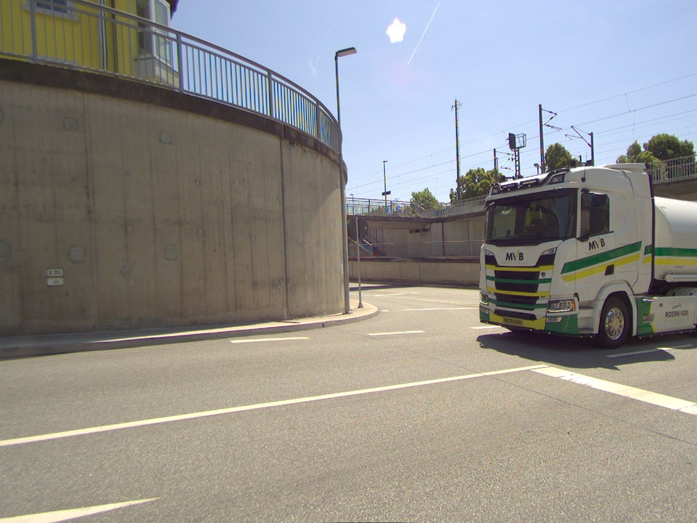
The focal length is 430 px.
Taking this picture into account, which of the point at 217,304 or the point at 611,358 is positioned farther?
the point at 217,304

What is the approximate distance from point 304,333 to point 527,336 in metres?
5.01

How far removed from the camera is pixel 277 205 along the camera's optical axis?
11.1 meters

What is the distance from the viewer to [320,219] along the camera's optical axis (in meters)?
13.1

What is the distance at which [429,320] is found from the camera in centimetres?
1261

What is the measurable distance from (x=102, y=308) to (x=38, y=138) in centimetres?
303

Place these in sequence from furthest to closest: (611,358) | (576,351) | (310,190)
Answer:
(310,190) → (576,351) → (611,358)

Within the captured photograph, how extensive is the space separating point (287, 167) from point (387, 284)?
27824 mm

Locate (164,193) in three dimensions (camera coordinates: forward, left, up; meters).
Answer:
(8.93, 3.71, 1.33)

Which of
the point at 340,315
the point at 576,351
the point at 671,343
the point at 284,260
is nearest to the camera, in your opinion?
the point at 576,351

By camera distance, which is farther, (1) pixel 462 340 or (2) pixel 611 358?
(1) pixel 462 340

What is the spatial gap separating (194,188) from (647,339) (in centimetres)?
1023

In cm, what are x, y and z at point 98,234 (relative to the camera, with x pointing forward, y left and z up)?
(817, 459, 48)

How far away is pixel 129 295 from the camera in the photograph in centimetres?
846

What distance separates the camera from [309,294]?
12239 millimetres

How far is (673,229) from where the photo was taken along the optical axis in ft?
30.7

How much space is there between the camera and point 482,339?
882 centimetres

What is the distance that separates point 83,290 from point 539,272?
8730 mm

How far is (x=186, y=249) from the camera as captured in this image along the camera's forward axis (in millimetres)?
9182

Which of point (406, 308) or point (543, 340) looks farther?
point (406, 308)

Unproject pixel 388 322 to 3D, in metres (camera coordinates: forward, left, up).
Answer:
(12.31, -1.16, -1.70)

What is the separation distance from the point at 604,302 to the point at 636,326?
983 millimetres

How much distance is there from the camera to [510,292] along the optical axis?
943cm
